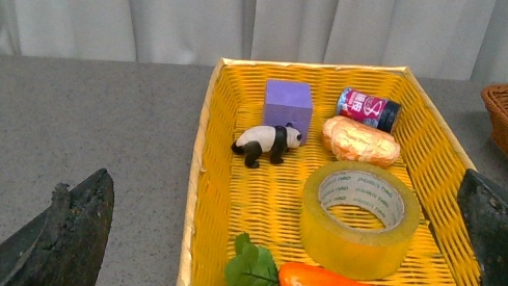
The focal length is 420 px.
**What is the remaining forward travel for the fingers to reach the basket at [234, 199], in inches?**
10.7

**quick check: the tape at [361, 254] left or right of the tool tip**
right

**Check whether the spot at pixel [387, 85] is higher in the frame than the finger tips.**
yes

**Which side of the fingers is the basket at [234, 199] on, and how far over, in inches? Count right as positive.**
-0.8

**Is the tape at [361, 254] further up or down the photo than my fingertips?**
down

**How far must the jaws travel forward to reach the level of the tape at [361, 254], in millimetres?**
173

